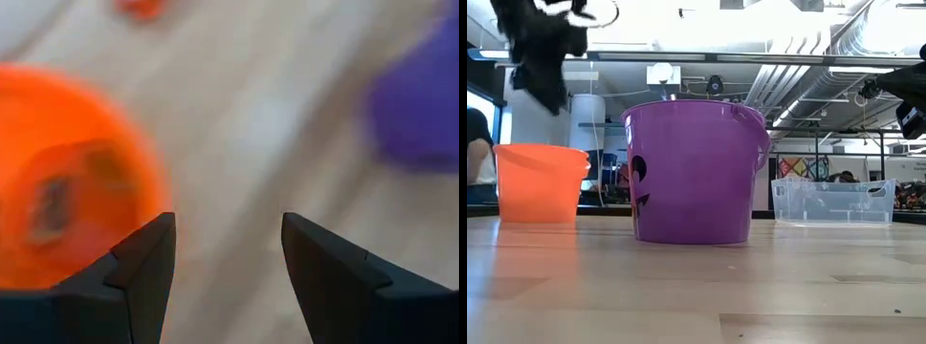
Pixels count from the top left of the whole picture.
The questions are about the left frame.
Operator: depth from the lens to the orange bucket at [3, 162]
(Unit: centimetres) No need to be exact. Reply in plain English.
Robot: It's roughly 21 cm from the lens.
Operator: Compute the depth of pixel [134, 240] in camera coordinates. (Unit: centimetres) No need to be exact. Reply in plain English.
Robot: 8 cm from the camera.
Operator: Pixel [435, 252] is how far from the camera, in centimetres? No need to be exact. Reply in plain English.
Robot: 32 cm.
